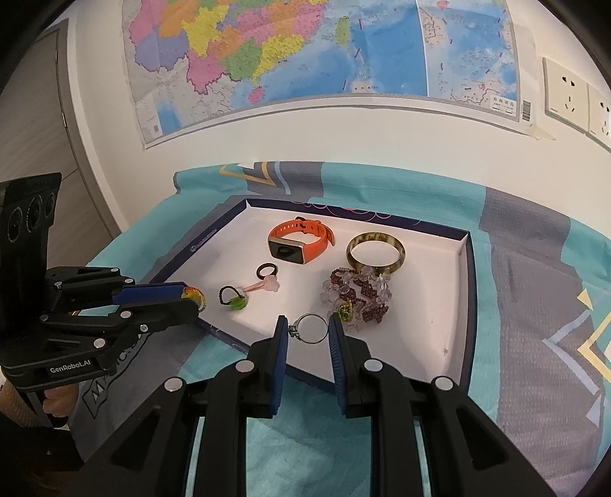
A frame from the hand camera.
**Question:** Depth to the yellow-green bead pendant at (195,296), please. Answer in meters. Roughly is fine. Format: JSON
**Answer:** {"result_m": 0.15}

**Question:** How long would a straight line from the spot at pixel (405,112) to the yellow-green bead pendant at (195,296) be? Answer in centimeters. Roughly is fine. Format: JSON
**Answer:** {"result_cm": 33}

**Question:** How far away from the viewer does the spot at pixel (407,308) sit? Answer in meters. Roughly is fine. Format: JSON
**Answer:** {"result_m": 0.19}

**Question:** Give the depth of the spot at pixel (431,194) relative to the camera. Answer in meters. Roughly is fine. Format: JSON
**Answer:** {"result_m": 0.29}

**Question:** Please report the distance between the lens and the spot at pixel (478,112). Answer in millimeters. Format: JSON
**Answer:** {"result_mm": 194}

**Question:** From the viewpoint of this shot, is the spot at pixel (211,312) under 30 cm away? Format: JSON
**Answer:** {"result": true}

